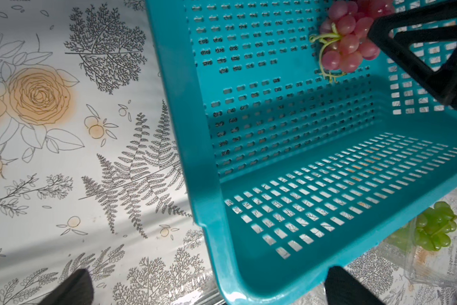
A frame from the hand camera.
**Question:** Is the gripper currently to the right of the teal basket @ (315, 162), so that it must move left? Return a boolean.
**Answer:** False

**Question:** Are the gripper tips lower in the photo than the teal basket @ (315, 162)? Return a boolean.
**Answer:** True

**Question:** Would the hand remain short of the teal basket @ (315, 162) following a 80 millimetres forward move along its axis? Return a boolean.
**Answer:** True

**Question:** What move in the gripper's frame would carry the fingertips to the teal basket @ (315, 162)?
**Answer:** 114 millimetres to the right; 44 millimetres down; 153 millimetres forward

